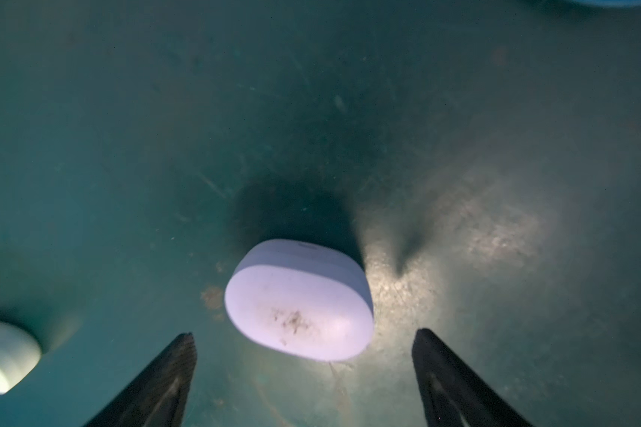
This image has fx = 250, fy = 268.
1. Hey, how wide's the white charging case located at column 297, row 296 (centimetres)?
approx. 5.5 cm
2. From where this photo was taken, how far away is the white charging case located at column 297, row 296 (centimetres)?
approx. 9.1 cm
